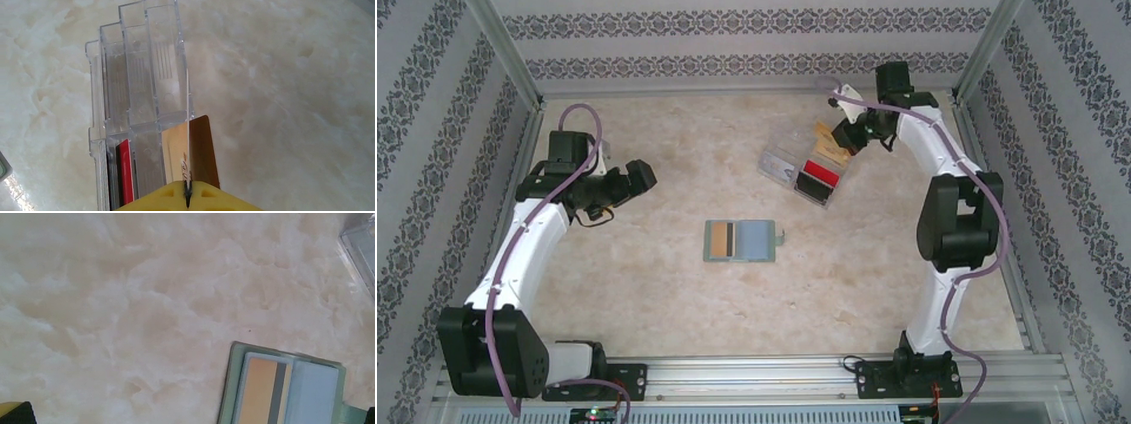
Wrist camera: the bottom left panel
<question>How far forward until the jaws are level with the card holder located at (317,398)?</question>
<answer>0.199 meters</answer>
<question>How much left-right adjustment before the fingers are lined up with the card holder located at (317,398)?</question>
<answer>0.124 meters to the right</answer>
